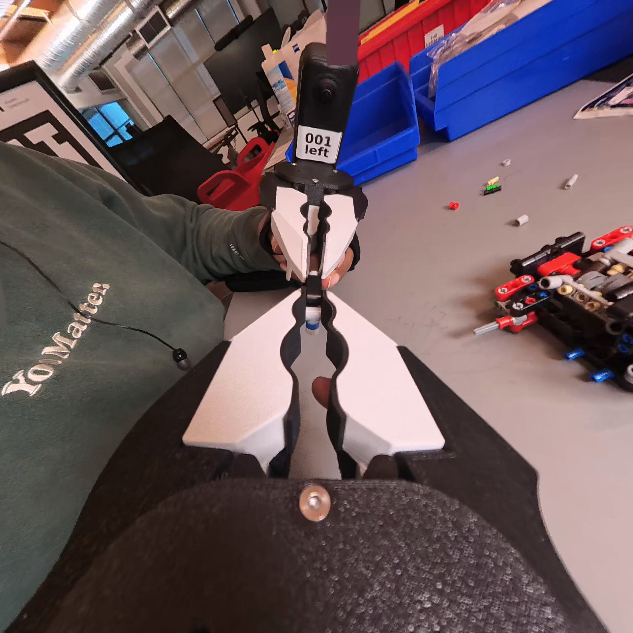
### Compare pixel (390, 172) with pixel (256, 371): which one is closer to the camera?
Pixel (256, 371).

### Which is farther out, pixel (160, 263) or pixel (442, 308)?
Pixel (160, 263).

### Distance of pixel (413, 229) from the lens? Roughly is fine.
32 centimetres.

